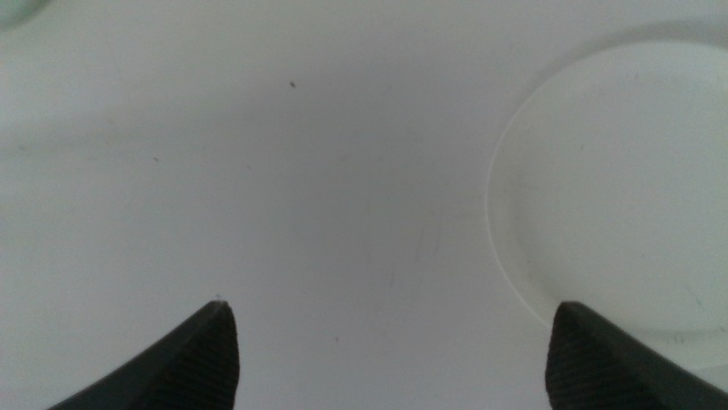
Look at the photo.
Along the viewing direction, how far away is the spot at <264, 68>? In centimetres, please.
Approximately 37.7 centimetres.
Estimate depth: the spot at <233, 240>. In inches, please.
Approximately 14.6 inches.
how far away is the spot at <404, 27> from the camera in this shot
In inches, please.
Approximately 14.0 inches.
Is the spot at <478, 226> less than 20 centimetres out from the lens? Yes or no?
No.
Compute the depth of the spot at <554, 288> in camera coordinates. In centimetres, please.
Approximately 31.1 centimetres.
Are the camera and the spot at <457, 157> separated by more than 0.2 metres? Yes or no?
Yes.
